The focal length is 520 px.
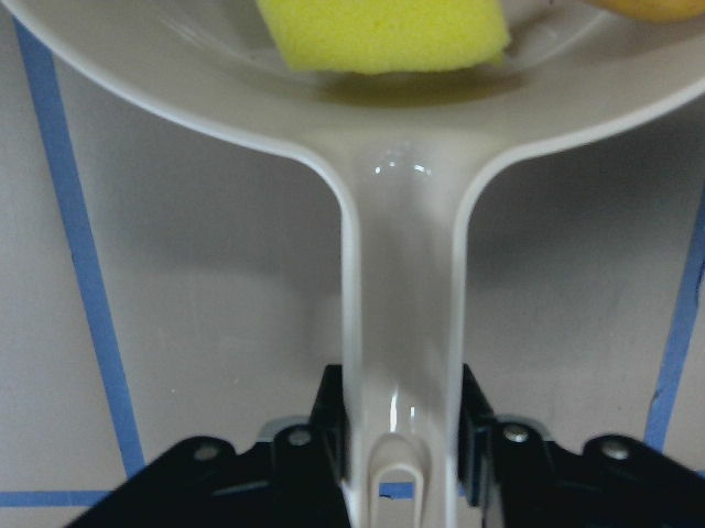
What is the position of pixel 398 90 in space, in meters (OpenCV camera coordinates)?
(0.012, -0.057, 0.171)

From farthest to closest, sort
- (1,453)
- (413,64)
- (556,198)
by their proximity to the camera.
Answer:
(1,453)
(556,198)
(413,64)

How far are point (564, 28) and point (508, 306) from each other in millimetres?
104

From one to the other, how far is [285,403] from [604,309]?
14.0 cm

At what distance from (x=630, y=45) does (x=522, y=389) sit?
0.142 metres

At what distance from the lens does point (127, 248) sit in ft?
0.646

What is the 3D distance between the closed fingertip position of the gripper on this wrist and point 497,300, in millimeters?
70

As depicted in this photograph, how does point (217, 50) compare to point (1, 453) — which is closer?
point (217, 50)

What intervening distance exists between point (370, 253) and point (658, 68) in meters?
0.089

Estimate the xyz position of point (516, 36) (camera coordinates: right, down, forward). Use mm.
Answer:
(50, -74, 167)

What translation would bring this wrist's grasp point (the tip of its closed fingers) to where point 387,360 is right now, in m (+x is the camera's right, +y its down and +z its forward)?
(-0.004, -0.009, -0.004)

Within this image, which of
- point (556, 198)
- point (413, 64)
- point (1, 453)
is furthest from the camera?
point (1, 453)

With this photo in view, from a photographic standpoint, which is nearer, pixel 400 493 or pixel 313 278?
pixel 313 278

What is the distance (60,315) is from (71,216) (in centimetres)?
4.3

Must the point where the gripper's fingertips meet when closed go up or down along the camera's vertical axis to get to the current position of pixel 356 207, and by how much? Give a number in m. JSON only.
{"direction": "up", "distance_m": 0.053}

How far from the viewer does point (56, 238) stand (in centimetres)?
19.5

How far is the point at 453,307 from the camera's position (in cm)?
14.3

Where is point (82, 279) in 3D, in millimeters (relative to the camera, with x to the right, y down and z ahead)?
(-109, 7, 201)

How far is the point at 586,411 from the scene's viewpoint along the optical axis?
0.230 m

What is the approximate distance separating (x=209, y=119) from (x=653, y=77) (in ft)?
0.373

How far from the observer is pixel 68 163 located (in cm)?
18.4

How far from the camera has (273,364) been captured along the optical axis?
218mm

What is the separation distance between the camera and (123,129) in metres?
0.181

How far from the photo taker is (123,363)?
216mm

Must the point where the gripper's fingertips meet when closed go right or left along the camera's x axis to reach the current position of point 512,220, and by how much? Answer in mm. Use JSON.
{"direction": "right", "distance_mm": 46}

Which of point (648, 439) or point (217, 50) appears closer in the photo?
point (217, 50)

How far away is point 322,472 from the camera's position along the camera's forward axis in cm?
8.6
